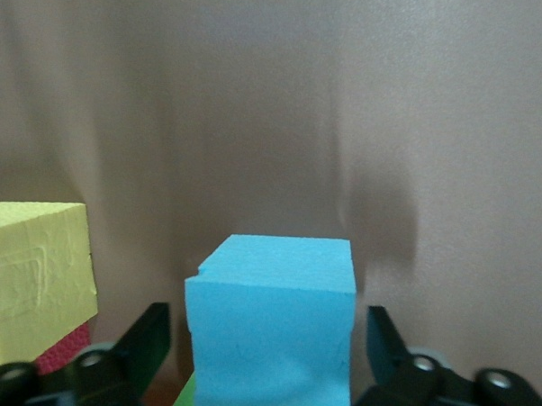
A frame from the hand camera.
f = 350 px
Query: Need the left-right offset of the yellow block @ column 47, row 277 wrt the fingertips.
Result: 102 mm to the left
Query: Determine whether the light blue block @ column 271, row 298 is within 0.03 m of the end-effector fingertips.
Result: nope
